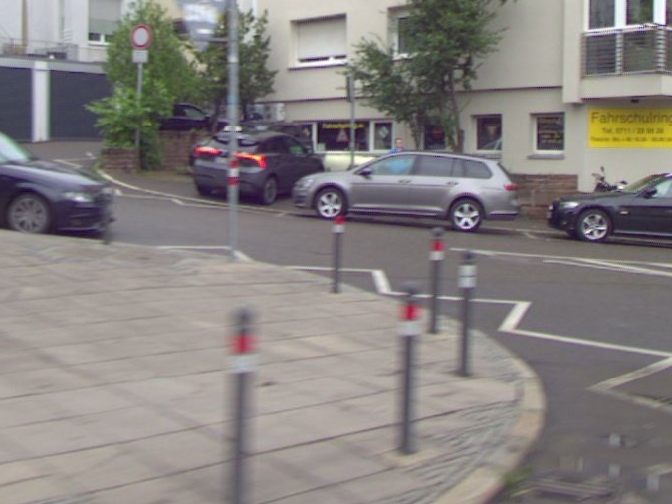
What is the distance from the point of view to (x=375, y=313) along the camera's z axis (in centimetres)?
897

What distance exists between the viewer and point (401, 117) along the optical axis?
26950mm

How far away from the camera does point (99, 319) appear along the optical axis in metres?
7.69

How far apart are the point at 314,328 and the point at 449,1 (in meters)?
16.5

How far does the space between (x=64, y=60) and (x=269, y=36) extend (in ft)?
29.9

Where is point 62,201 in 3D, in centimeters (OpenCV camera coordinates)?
(-366, -64, 1291)

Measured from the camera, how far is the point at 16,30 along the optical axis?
123 feet

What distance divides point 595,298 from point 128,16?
18.6 metres

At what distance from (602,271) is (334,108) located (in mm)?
16663

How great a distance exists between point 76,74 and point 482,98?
15.7 metres

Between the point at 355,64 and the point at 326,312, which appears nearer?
the point at 326,312

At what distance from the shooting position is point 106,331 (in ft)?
24.1

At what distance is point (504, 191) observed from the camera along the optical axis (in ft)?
62.6

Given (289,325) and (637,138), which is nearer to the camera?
(289,325)

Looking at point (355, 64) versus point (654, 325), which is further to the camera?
point (355, 64)

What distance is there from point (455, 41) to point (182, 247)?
41.1 feet

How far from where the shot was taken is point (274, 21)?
30114mm

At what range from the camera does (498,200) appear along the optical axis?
62.6 ft

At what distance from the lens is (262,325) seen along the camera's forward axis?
8030 mm

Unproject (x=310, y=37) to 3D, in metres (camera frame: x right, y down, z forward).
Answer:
(-0.82, -6.24, 29.55)

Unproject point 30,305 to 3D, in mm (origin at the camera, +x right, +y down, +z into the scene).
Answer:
(-2512, 423, 7995)

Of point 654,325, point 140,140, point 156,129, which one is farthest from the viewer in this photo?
point 156,129

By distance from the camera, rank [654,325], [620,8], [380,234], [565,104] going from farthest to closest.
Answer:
[565,104] > [620,8] > [380,234] > [654,325]
